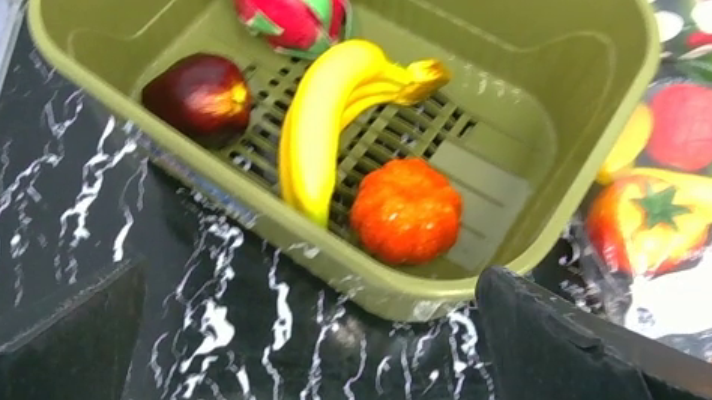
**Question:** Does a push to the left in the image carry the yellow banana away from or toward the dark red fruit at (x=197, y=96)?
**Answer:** Toward.

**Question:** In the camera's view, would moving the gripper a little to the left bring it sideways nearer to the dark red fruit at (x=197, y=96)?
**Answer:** Yes.

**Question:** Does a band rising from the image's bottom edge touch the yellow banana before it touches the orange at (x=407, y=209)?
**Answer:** No.

